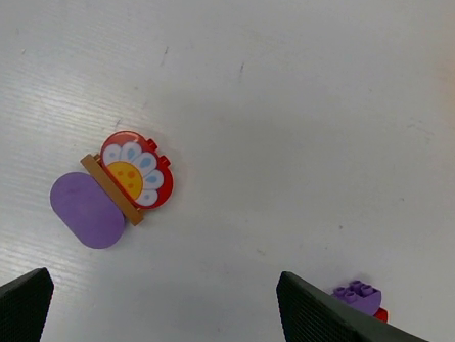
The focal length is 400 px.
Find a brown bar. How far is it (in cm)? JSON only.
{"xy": [135, 216], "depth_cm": 30.7}
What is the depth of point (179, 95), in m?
0.329
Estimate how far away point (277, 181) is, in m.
0.348
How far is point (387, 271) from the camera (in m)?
0.371
